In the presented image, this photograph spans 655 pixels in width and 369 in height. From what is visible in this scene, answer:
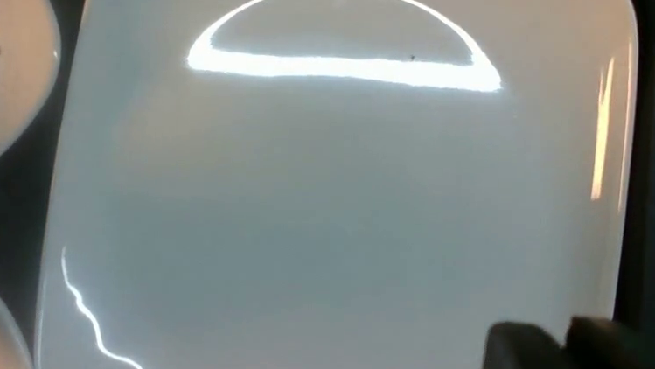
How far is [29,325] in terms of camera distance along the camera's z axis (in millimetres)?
339

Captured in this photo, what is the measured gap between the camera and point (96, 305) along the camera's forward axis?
337 mm

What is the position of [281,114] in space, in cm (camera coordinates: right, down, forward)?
(-2.1, -3.1, 35.0)

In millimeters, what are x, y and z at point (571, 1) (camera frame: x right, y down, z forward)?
(103, -78, 347)

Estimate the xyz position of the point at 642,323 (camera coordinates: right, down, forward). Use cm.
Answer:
(12.7, 5.7, 33.7)

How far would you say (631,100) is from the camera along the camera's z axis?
34.5 centimetres

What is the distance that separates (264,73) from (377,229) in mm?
85

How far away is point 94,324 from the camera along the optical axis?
33.6cm

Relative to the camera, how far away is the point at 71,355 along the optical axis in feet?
1.08

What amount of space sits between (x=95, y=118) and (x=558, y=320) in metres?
0.22

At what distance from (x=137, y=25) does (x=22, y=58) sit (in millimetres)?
52

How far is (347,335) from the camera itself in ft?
1.14

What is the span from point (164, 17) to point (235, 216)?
0.308 feet

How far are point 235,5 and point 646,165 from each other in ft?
0.61

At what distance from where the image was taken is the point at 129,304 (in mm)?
340

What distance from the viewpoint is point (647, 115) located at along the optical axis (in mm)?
343

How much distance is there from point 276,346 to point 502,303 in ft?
0.33

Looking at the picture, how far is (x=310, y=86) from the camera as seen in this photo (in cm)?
35.2
